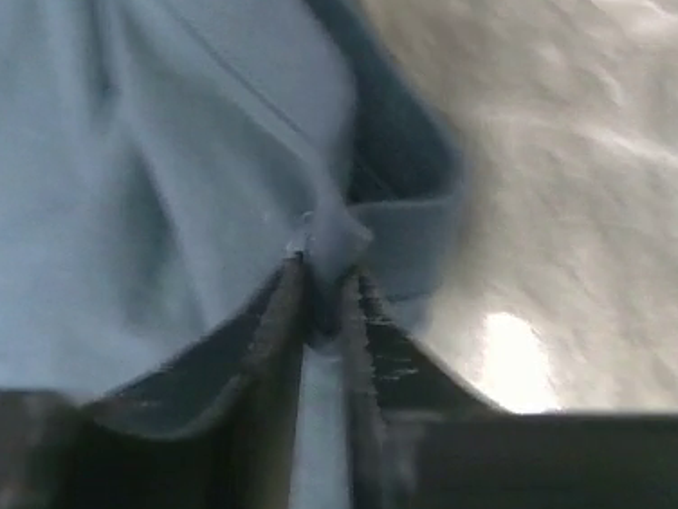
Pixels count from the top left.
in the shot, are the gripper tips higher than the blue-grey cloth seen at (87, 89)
no
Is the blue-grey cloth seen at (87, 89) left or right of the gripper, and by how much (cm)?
left: 6.2 cm
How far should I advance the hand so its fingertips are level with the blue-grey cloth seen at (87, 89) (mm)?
53 mm
